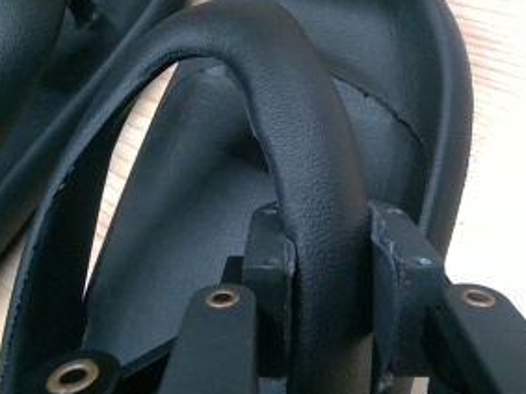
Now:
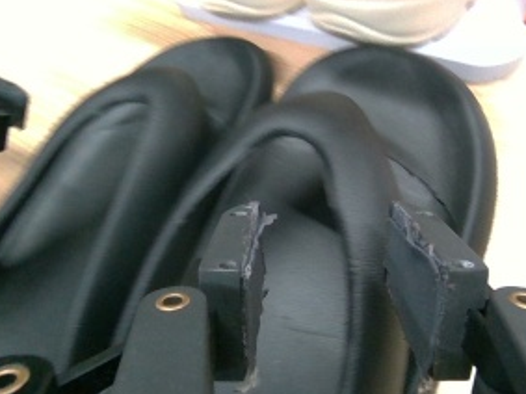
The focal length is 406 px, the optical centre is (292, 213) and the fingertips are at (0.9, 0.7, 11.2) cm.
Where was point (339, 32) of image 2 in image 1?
out of view
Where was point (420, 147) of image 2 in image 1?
[374, 60]
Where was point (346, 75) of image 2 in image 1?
out of view
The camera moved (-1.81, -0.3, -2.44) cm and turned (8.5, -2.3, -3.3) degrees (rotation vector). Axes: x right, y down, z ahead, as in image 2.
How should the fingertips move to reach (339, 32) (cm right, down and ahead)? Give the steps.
In image 1: out of view, so can't triangulate
Estimated depth ≈ 20.8 cm
Right of the camera = (x - centre x) × depth / focal length = (339 - 292) × 20.8 / 406 = 2.4 cm
Down from the camera = (y - centre y) × depth / focal length = (32 - 213) × 20.8 / 406 = -9.3 cm
From the fingertips = (right, down, depth) - fingertips = (2.4, -9.3, 20.8) - (0.9, 0.7, 11.2) = (1.5, -10.0, 9.6) cm
Between the fingers? no
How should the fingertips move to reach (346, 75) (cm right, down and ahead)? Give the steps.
In image 1: out of view, so can't triangulate
Estimated depth ≈ 20.1 cm
Right of the camera = (x - centre x) × depth / focal length = (346 - 292) × 20.1 / 406 = 2.7 cm
Down from the camera = (y - centre y) × depth / focal length = (75 - 213) × 20.1 / 406 = -6.8 cm
From the fingertips = (right, down, depth) - fingertips = (2.7, -6.8, 20.1) - (0.9, 0.7, 11.2) = (1.8, -7.5, 8.9) cm
Between the fingers? no
